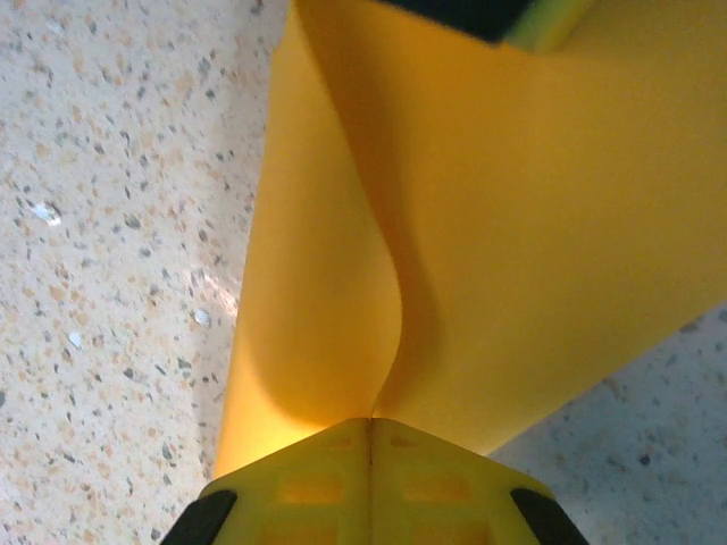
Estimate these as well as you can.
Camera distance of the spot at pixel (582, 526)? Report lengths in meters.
0.090 m
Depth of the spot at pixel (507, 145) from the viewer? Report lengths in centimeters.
7.5 cm
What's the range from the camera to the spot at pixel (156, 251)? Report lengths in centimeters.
11.0 cm
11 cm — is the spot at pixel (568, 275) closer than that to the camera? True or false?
True
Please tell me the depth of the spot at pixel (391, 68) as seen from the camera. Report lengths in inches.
3.2 in
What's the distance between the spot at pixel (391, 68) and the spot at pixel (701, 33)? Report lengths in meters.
0.049 m
